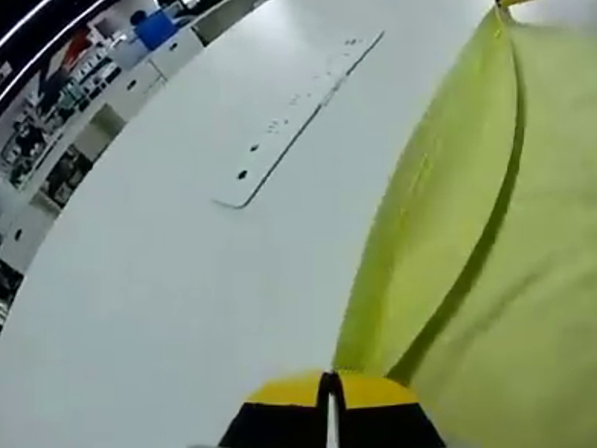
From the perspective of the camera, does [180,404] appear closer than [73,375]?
Yes

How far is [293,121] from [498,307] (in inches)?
9.52

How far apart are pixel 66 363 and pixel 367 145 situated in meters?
0.387

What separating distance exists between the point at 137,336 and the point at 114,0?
7.485 m

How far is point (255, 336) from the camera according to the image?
182 mm

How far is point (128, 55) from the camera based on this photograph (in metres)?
2.110

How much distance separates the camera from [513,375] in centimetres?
10.1

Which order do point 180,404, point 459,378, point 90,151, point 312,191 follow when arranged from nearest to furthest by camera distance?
point 459,378 < point 180,404 < point 312,191 < point 90,151

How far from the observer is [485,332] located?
0.118m

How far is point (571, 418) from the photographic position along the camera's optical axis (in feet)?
0.245

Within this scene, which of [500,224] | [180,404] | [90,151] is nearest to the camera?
[500,224]

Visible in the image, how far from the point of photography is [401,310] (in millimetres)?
138

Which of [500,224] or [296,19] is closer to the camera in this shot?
[500,224]

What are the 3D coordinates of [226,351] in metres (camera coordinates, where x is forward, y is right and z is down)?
(0.185, -0.046, 0.078)

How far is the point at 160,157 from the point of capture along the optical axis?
1.374 ft

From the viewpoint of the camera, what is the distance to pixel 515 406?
0.094m

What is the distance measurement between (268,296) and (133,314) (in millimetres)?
146

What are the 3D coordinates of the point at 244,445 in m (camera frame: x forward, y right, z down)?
(0.065, -0.015, 0.055)

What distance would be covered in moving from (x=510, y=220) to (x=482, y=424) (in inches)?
4.01

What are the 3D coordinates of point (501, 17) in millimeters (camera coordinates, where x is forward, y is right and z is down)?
(244, 214, -230)

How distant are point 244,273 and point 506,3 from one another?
1.136 feet

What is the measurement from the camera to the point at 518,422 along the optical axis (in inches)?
3.49

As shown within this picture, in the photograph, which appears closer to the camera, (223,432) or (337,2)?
(223,432)
